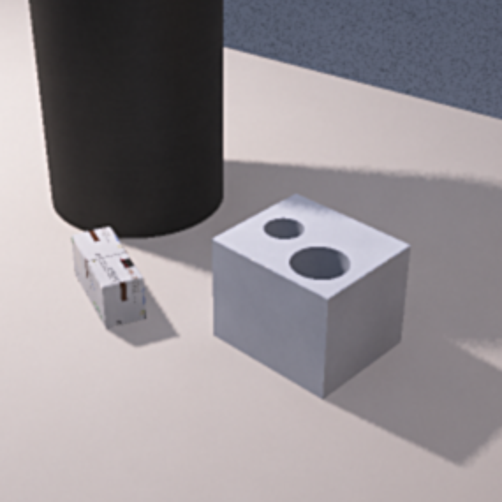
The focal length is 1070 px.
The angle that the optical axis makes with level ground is 33 deg.
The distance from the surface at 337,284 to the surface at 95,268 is 6.6 inches.
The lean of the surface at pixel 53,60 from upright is 1 deg.
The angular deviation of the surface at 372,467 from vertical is 90 deg.
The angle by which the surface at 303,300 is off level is 90 deg.
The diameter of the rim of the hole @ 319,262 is 1.4 inches.
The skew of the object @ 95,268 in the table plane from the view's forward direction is 25 deg.
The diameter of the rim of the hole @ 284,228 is 1.0 inches.
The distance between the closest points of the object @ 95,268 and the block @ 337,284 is 1.8 inches.
